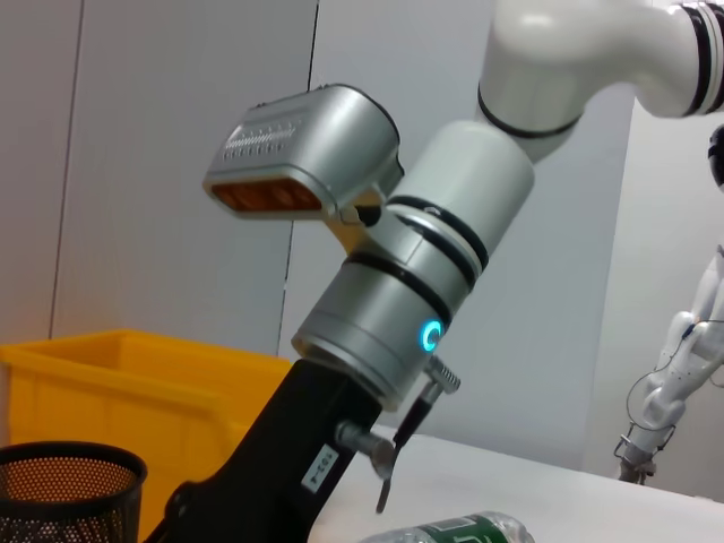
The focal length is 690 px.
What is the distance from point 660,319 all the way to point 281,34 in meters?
1.975

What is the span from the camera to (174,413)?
1.471ft

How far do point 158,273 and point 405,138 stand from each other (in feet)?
1.218

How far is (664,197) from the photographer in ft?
7.760

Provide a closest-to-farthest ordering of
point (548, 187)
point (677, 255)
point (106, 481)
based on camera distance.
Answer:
point (106, 481), point (548, 187), point (677, 255)

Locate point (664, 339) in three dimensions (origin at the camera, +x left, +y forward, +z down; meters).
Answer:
(-1.054, 2.368, 0.221)

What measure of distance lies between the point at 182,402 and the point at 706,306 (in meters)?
2.020

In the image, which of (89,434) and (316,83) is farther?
(316,83)

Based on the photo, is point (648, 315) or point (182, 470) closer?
point (182, 470)

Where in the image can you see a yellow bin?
(113, 362)

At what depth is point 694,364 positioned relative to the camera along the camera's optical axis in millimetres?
1849

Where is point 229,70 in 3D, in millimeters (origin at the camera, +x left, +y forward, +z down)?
(133, 734, -217)

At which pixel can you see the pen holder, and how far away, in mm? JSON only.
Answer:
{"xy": [67, 487], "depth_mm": 362}

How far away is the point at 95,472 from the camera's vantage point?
366 mm

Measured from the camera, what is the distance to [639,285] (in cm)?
239.7

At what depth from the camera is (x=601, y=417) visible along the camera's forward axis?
243.6 cm

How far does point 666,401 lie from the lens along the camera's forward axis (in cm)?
188.6

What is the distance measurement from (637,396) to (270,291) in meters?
1.537

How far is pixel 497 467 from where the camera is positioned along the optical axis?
744mm
